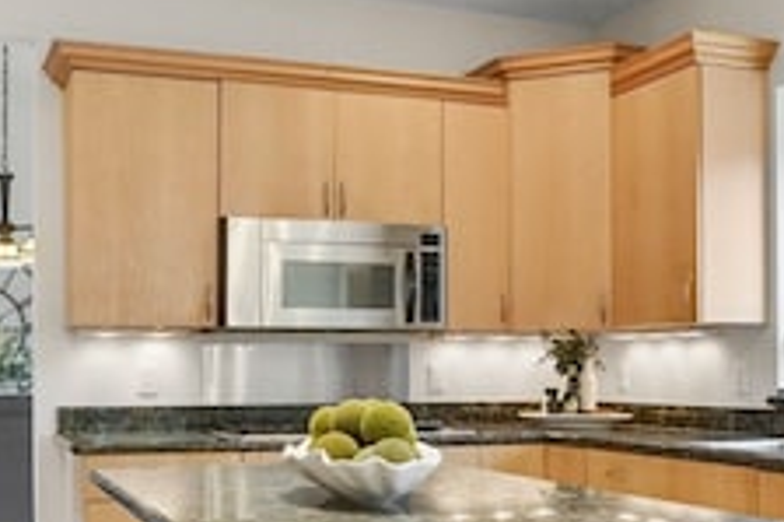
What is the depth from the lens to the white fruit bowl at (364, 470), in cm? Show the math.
Opposite edges: (285, 455), (440, 464)
Physical size across the line of sight: about 25.1 cm
Size in the image = sqrt((440 - 285)^2 + (464 - 455)^2) = 155 px
Focal length: about 1140 px
Depth = focal length * physical size / size in the image = 1140 * 25.1 / 155 = 184.6 cm
